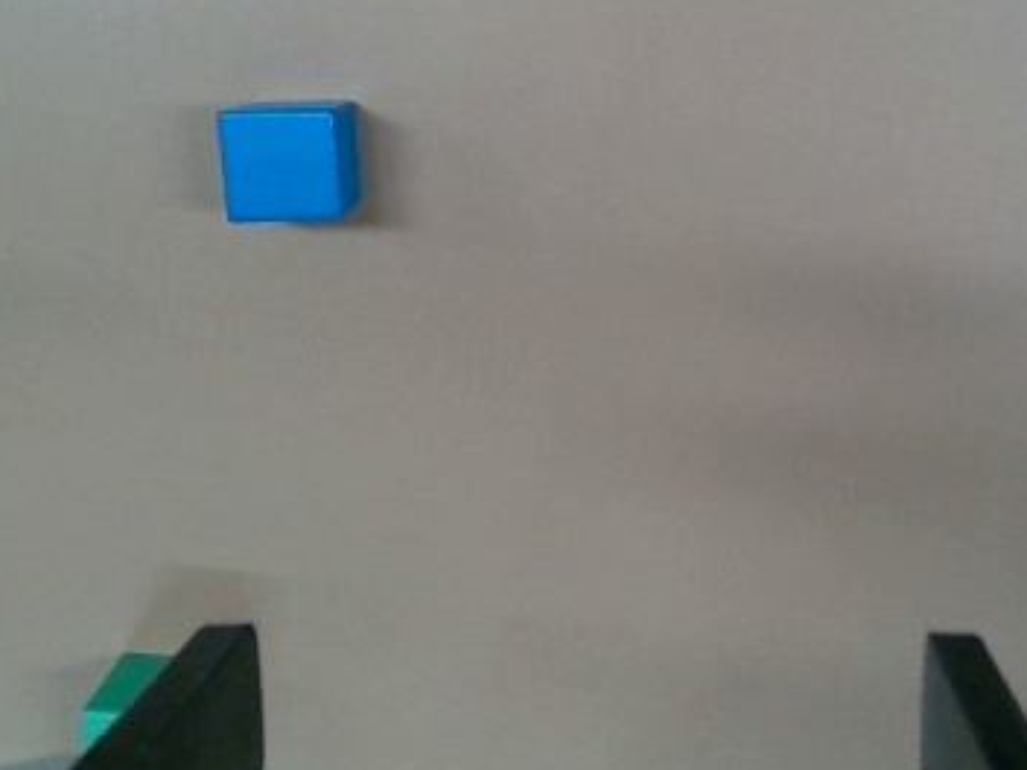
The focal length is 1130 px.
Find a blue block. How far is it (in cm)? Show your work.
Location: (293, 156)
Opposite edges: (223, 164), (360, 159)
Span in pixels = sqrt((360 - 223)^2 + (164 - 159)^2) = 137 px
Real span ≈ 5.8 cm
Distance from the camera = focal length * real span / span in pixels = 1130 * 5.8 / 137 = 47.8 cm
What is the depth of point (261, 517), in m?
0.575
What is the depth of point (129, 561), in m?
0.574
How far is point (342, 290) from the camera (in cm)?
55.2
